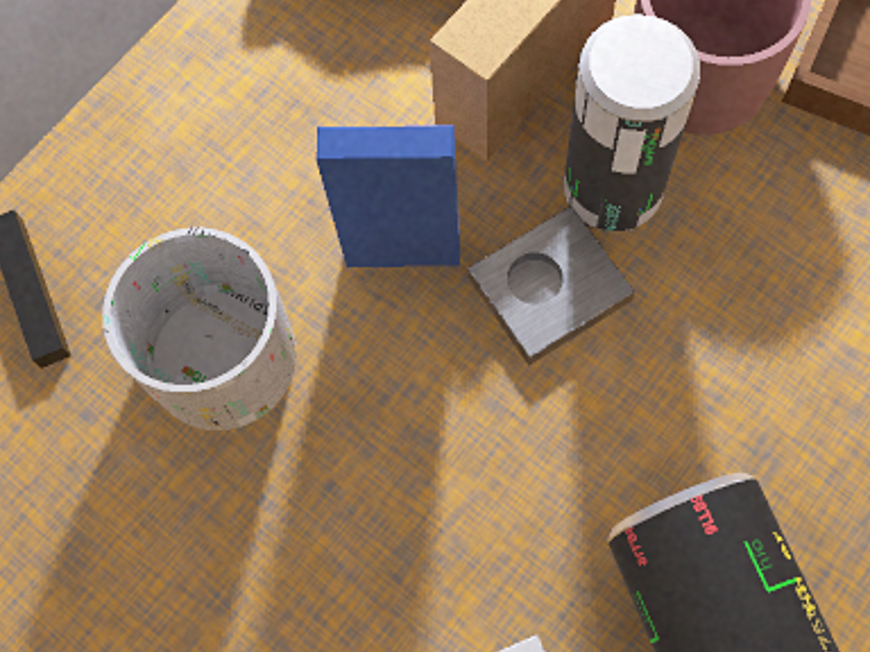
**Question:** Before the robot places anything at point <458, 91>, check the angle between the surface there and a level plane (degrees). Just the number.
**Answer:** 90

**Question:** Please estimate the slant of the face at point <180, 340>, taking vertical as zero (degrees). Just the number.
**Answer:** 90

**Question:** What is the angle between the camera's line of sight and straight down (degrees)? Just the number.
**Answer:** 18

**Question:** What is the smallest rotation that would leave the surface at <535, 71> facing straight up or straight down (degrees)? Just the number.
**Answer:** 90

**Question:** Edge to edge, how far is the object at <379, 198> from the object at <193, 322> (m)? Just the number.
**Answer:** 0.040

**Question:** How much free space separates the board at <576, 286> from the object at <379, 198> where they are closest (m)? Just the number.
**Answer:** 0.008

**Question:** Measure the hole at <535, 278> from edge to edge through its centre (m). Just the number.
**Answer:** 0.029

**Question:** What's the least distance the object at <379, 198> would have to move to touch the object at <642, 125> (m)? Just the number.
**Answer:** 0.060

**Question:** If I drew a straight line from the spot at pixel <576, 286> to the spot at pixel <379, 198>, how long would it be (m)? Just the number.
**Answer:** 0.122

